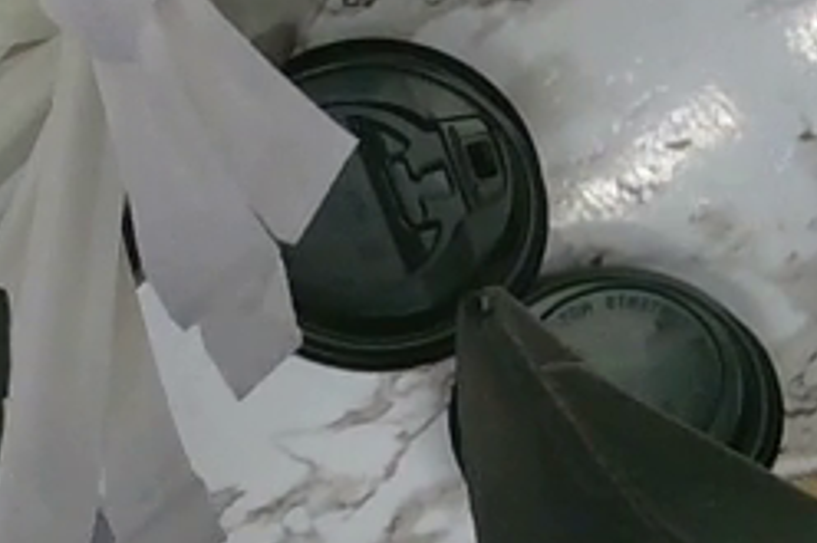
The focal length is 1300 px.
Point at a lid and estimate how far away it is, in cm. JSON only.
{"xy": [433, 218], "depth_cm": 35.5}
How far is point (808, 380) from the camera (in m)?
0.372
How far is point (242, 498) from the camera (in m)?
0.421
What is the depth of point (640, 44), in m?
0.346
